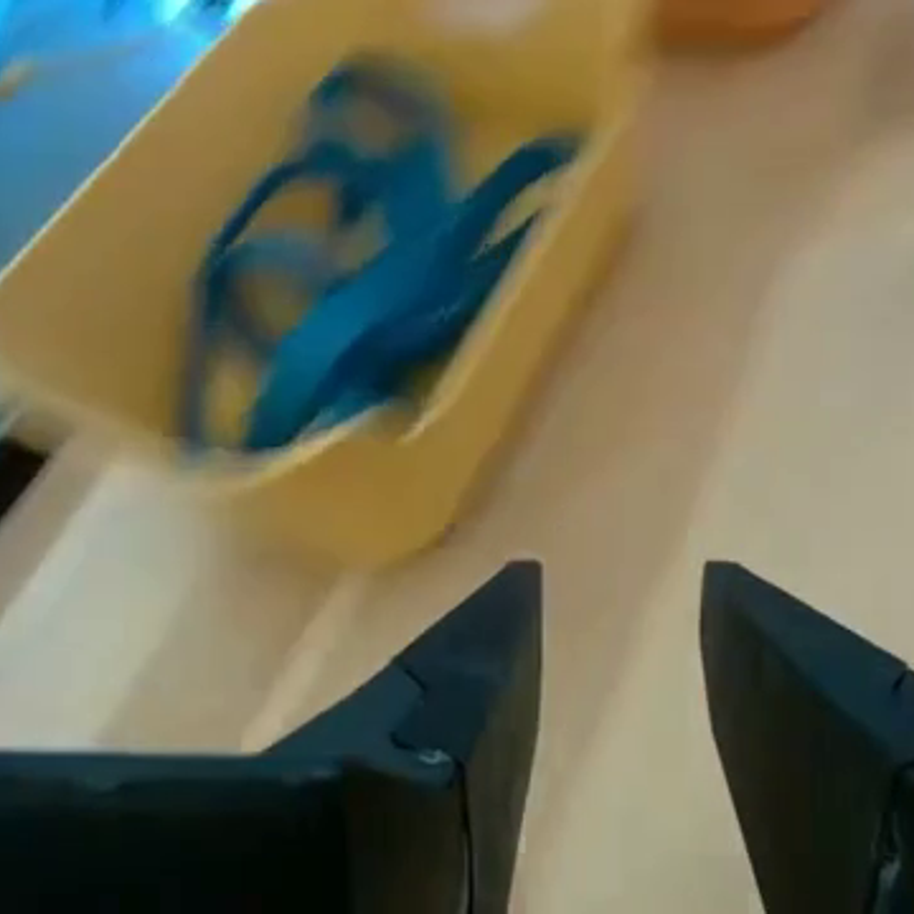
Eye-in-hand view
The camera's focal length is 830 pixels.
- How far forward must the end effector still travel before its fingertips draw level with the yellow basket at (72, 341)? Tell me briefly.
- The yellow basket at (72, 341) is 15.0 centimeters ahead.
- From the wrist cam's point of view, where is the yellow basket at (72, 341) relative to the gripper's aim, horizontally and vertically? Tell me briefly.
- Shift it 15.1 centimeters to the left and 0.6 centimeters up.
